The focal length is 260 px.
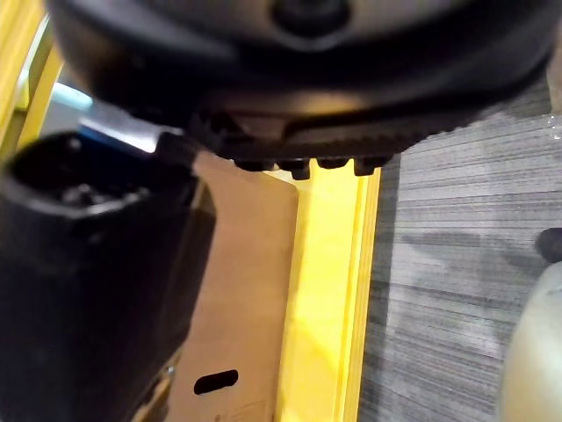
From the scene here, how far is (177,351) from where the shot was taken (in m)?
0.07

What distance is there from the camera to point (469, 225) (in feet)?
2.08

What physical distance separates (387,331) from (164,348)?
2.545 feet

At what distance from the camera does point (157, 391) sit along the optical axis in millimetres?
70

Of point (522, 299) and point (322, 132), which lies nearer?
point (322, 132)

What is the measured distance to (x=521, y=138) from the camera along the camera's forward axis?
0.59 m

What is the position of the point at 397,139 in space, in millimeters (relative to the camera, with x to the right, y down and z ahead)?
(27, -20, 67)

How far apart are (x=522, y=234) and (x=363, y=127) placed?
0.70 metres

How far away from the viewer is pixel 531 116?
587 mm

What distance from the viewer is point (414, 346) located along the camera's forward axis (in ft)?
2.20

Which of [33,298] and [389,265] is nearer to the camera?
[33,298]

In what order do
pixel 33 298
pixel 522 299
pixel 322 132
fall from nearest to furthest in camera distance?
pixel 33 298 → pixel 322 132 → pixel 522 299

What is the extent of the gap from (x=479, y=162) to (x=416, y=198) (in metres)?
0.16

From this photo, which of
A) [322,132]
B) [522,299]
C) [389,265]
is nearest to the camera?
[322,132]

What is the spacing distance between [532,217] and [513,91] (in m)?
0.69

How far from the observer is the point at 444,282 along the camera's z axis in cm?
65.0

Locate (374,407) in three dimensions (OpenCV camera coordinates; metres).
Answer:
(0.230, 0.504, 0.714)

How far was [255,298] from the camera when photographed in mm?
632

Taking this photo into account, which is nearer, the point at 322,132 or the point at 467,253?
the point at 322,132

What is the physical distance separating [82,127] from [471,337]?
75.7 cm

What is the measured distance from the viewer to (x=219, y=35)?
0.04 m

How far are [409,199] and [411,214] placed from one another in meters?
0.04

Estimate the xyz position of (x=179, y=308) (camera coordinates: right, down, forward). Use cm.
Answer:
(-2.6, 2.2, 6.5)
